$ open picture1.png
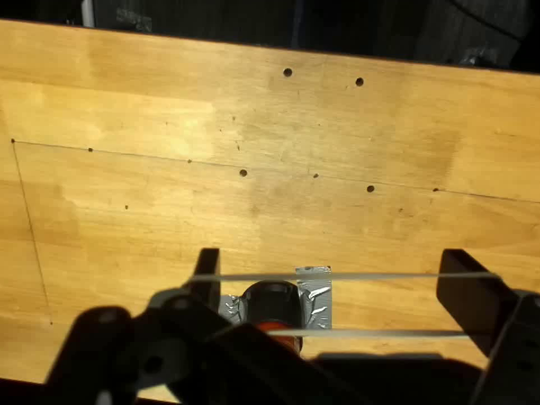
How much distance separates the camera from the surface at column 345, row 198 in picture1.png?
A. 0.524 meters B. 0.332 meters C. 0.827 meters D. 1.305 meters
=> A. 0.524 meters
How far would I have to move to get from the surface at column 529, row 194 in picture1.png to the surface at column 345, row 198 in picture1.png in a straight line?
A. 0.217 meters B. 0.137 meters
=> A. 0.217 meters
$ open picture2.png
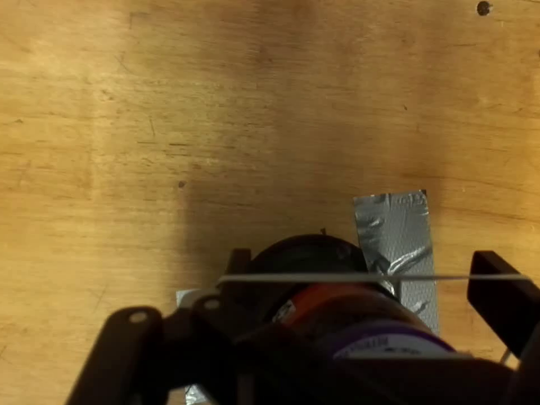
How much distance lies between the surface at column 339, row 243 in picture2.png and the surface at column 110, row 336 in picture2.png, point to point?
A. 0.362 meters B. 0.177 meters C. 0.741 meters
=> B. 0.177 meters
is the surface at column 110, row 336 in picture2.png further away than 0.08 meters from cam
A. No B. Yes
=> B. Yes
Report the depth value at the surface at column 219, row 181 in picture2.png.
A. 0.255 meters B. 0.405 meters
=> A. 0.255 meters
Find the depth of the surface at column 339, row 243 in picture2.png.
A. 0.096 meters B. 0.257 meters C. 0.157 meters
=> B. 0.257 meters
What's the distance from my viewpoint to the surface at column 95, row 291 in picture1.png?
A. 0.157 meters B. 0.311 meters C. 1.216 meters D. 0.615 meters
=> D. 0.615 meters
